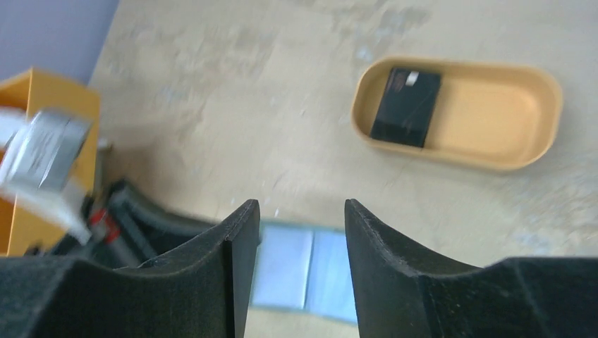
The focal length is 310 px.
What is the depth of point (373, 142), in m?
0.326
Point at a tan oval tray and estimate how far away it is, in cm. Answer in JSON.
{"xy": [499, 101], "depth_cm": 32.2}
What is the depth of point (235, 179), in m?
0.433
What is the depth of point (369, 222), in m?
0.111
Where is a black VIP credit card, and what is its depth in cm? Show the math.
Position in the image: (405, 109)
Edges: (396, 142), (415, 70)
Span in the image = √((415 - 396)² + (142 - 70)²) = 74 px
Physical span ≈ 8.2 cm
Distance from the camera = focal length · physical span / span in the image = 310 · 8.2 / 74 = 34.4 cm
